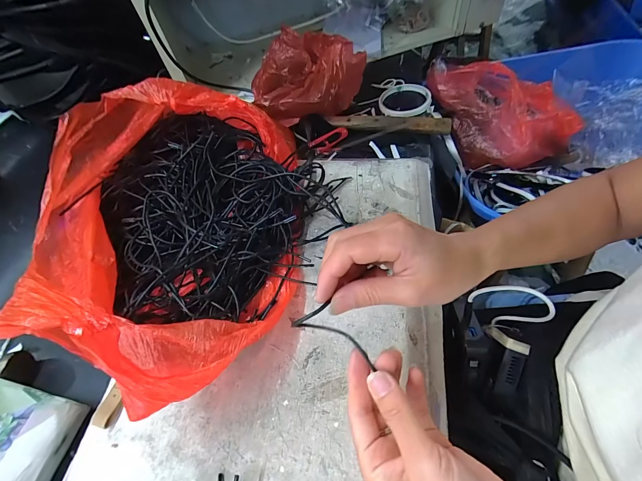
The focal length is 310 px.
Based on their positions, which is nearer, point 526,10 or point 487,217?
point 487,217

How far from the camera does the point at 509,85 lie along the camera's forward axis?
0.668 metres

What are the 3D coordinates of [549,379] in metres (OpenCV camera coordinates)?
(0.206, 0.125, 0.278)

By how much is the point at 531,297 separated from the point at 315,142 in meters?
0.371

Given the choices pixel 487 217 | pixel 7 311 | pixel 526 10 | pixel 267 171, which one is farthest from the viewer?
pixel 526 10

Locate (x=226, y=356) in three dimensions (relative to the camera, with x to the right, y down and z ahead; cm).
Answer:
(-7.7, 9.4, 25.1)

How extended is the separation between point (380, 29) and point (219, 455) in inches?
29.57

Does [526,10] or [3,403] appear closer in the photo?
[3,403]

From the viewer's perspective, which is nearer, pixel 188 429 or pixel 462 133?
pixel 188 429

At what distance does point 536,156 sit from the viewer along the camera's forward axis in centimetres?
63.0

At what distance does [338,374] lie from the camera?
27.8cm

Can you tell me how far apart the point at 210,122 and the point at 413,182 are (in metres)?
0.300

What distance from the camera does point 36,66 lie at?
19.09 inches

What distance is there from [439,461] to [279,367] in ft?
0.517

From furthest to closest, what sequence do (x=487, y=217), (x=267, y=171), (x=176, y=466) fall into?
(x=487, y=217)
(x=267, y=171)
(x=176, y=466)

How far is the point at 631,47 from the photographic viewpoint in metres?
0.699

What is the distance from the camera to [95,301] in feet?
0.862

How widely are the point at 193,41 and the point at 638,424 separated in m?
0.992

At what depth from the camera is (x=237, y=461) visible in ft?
0.816

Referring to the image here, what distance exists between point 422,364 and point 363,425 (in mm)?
95

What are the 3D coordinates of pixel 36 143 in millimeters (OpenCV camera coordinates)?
(-450, -153, 487)

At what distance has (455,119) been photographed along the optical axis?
642 millimetres

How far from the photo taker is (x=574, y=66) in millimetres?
739
